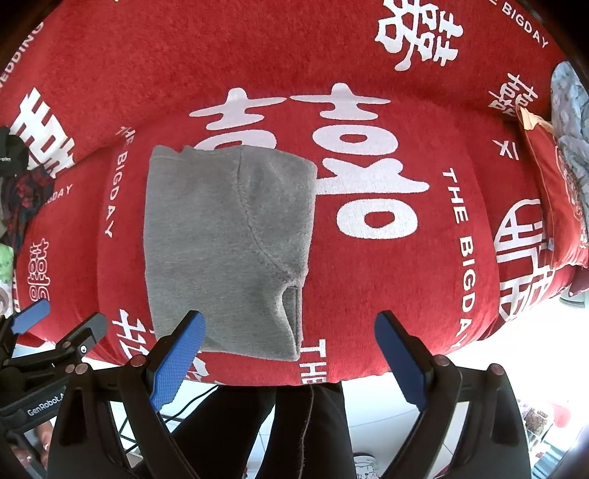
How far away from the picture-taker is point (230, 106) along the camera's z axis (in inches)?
13.96

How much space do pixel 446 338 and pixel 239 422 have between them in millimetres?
415

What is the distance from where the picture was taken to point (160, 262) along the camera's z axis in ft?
0.846

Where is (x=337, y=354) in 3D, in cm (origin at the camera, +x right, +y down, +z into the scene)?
(6.9, 14.8, 30.1)

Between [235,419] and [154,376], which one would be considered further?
[235,419]

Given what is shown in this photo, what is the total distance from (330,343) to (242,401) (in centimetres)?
27.4

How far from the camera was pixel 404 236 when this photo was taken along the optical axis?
0.978ft

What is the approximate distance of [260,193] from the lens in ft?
0.871

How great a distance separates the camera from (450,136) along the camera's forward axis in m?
0.333

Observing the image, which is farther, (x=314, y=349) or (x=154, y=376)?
(x=314, y=349)

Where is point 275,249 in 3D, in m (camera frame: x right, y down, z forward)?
(-0.016, -0.003, 0.258)

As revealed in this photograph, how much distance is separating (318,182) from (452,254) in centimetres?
24.3

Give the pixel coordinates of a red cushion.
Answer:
(556, 206)

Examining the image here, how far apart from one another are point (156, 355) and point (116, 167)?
496mm

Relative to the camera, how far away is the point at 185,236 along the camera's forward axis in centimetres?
26.1

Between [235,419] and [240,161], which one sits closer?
[240,161]

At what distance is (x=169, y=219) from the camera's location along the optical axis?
264 millimetres

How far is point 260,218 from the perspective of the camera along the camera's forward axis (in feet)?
0.860
